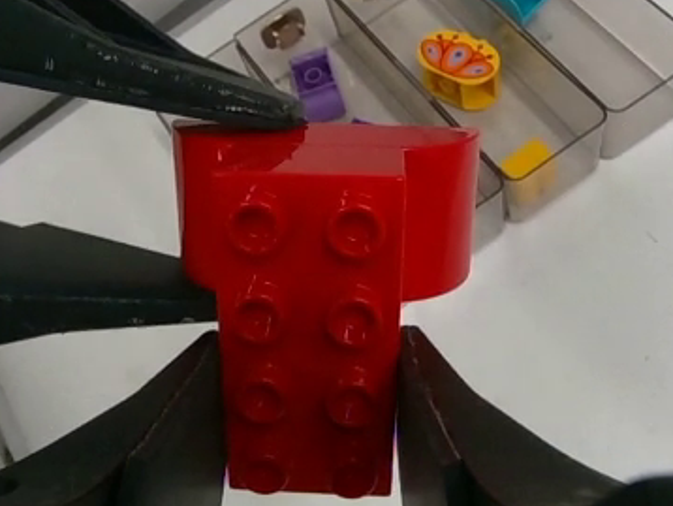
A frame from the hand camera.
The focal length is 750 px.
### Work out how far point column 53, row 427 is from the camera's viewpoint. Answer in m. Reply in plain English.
That's 0.524 m.

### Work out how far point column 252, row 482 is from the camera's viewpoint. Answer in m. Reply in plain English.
That's 0.140 m.

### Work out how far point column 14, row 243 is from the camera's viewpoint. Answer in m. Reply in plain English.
That's 0.157 m.

